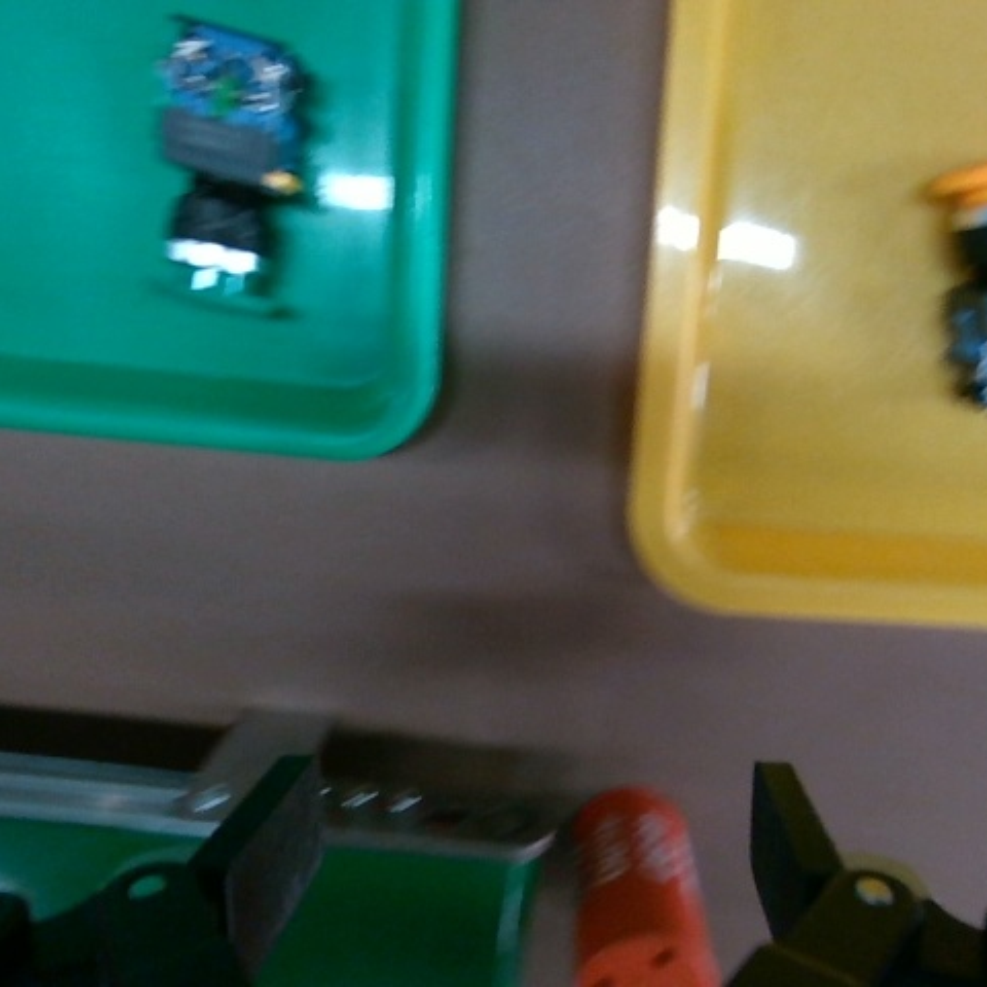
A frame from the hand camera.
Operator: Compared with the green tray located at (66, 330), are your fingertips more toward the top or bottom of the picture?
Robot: Bottom
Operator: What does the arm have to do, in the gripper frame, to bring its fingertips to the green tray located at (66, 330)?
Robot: Left 0.167 m, up 0.104 m, forward 0.118 m
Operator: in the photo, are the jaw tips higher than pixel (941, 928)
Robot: Yep
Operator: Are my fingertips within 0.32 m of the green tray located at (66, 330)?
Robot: Yep
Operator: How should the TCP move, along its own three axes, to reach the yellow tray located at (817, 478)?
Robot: Right 0.093 m, up 0.052 m, forward 0.131 m
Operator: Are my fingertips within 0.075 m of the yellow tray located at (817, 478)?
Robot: Nope
